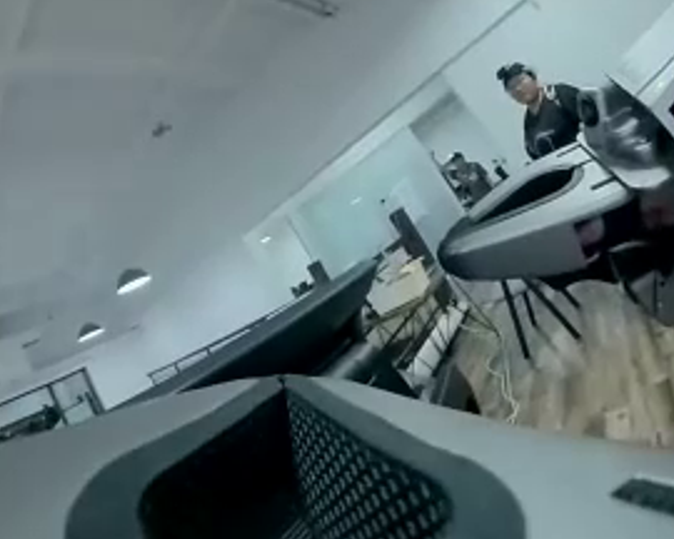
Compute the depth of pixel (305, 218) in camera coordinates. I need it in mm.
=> ~5988 mm.
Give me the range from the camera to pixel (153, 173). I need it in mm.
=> ~4502 mm.
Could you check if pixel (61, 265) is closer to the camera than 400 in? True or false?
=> True.
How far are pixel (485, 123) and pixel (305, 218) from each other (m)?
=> ~3.427 m.
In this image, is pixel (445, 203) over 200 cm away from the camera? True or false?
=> True.
